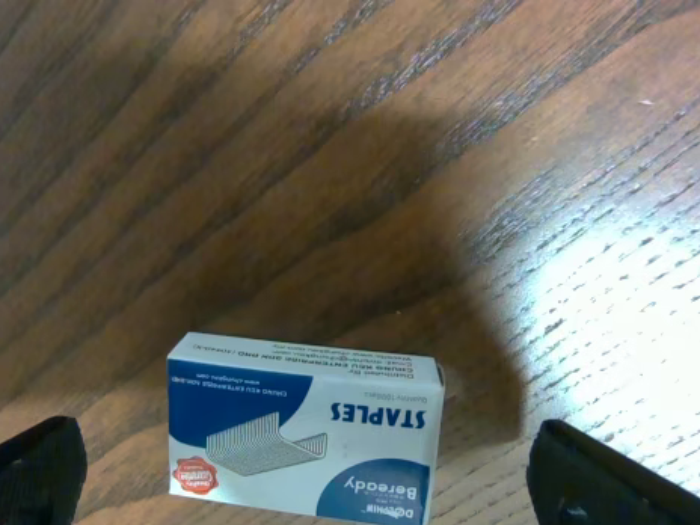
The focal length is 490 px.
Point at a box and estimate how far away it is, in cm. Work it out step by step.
Location: (303, 421)
Edge pixels: (169, 417), (436, 444)
Size in pixels = sqrt((436 - 169)^2 + (444 - 417)^2) = 268 px
Real size: about 5.0 cm
Distance from the camera = focal length * real size / size in pixels = 490 * 5.0 / 268 = 9.1 cm
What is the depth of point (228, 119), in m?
0.091
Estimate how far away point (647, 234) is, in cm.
8.7
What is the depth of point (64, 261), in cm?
10.4
